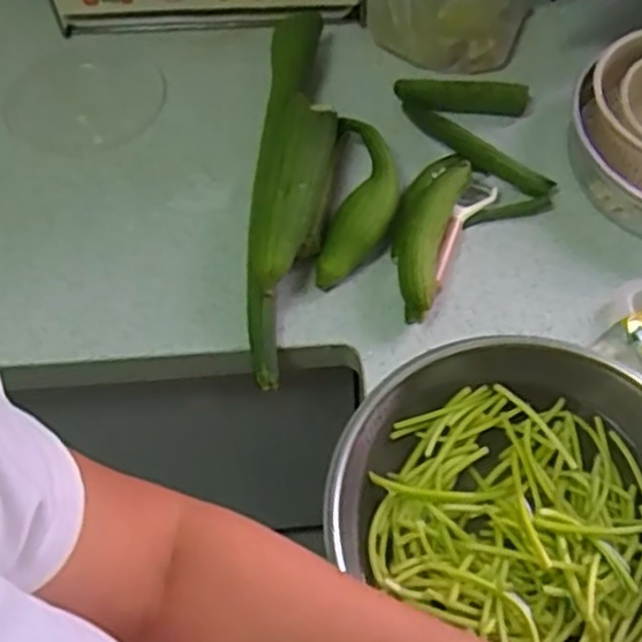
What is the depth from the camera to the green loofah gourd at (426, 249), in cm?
73.7
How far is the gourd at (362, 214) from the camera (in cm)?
75.5
